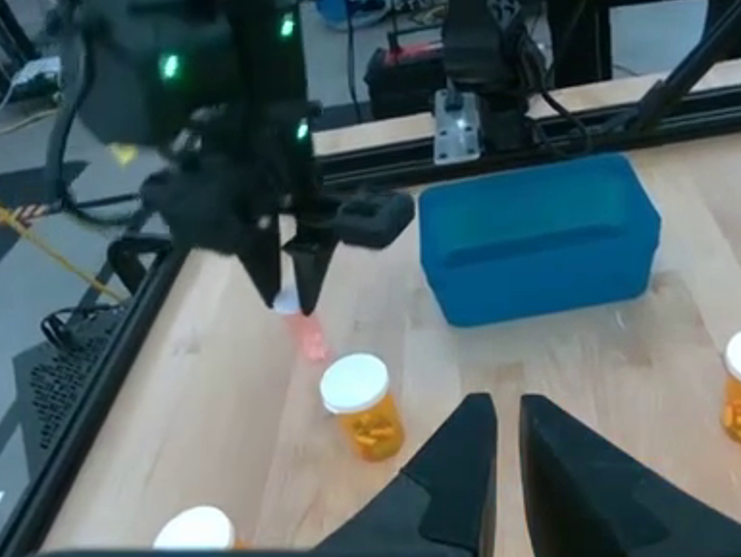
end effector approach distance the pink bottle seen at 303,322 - 0.352 m.
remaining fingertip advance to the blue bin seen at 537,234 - 0.366 m.
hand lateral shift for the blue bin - 0.053 m right.
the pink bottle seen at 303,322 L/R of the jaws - Left.
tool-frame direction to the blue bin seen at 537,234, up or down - Down.
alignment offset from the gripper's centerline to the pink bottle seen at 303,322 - 0.126 m left, 0.113 m down.
